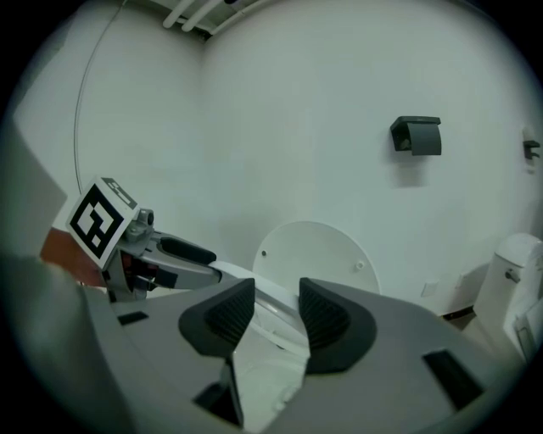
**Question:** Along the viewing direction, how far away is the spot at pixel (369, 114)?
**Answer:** 0.350 meters

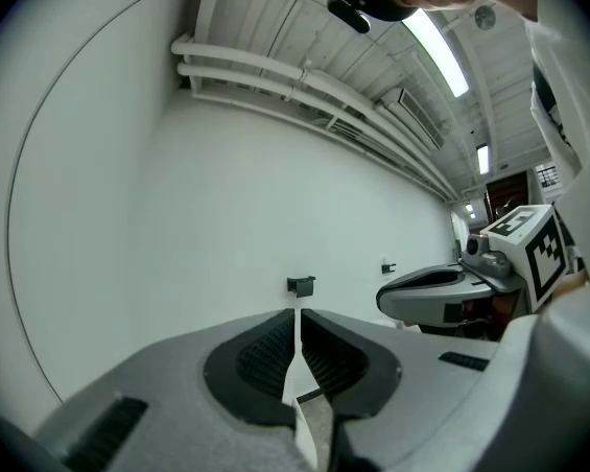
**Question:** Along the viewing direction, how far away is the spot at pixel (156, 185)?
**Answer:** 0.778 meters

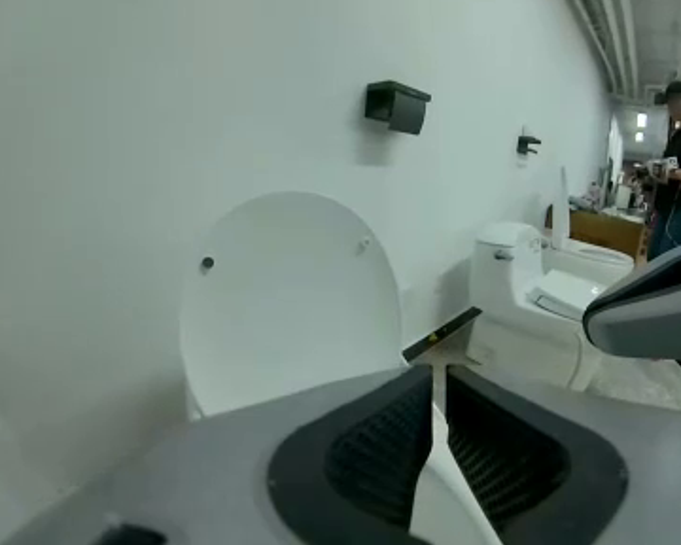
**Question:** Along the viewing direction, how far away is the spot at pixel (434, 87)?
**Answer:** 0.839 meters

